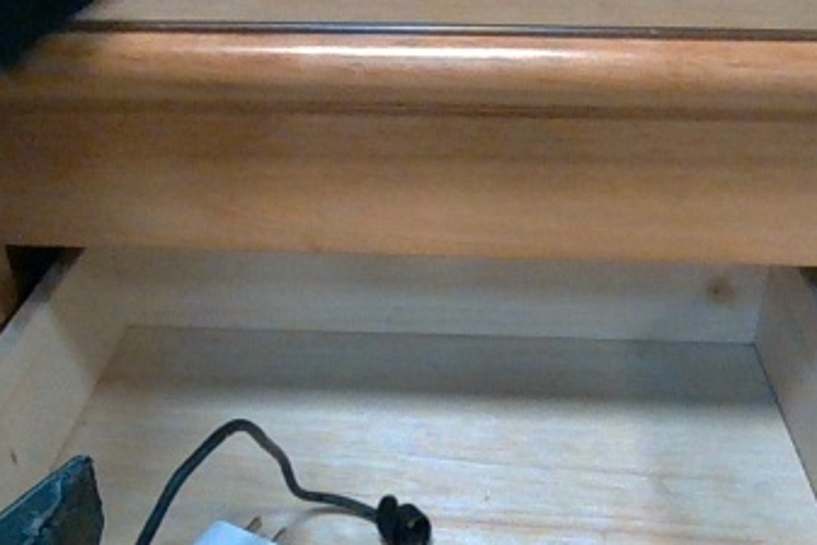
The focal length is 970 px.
sideways offset the drawer at [713, 405] vs gripper
A rough figure will do. Reply in plain English. -> It's 0.14 m right.
Along the gripper's pointing direction, how far is the fingertip plane from the drawer at [713, 405]? A rough figure will do. Reply in plain English. -> 0.29 m more.
